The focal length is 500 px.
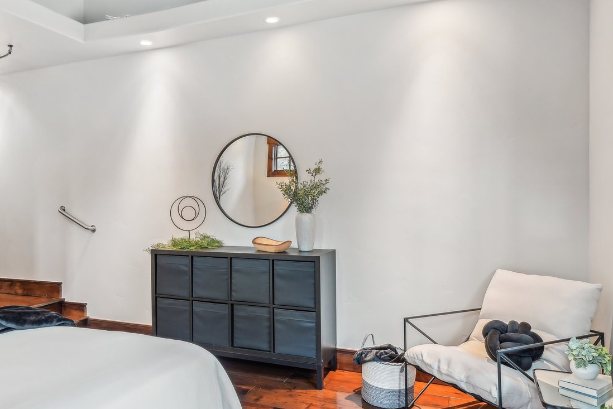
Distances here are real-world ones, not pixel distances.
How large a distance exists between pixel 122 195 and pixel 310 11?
2.17 meters

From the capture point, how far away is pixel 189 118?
3953mm

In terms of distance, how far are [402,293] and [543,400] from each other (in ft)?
4.96

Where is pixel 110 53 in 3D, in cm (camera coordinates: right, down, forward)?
(-169, -129, 415)

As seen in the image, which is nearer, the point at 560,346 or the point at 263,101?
the point at 560,346

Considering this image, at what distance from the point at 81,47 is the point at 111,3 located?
0.44 metres

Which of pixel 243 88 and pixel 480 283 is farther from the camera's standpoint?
pixel 243 88

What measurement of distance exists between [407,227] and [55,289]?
10.5 ft

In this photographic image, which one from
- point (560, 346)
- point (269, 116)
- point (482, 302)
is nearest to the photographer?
point (560, 346)

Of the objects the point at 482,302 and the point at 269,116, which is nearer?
the point at 482,302

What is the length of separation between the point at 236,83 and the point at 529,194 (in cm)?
219

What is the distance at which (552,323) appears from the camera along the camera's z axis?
263cm

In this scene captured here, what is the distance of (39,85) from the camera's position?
444 centimetres

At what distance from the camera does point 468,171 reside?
10.6 ft

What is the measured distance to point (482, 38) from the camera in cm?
319

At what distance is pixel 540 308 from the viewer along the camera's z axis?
2.70m

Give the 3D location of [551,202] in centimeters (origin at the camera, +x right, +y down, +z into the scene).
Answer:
(145, -2, 307)

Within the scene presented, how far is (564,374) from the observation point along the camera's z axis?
7.19 feet

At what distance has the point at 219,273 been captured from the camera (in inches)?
134

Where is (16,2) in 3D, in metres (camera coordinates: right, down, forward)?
(-1.97, -1.37, 3.24)

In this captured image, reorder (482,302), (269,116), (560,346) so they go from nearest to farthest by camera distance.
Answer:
(560,346) → (482,302) → (269,116)

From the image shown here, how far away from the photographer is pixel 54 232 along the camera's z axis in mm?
4410

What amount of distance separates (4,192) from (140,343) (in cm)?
376
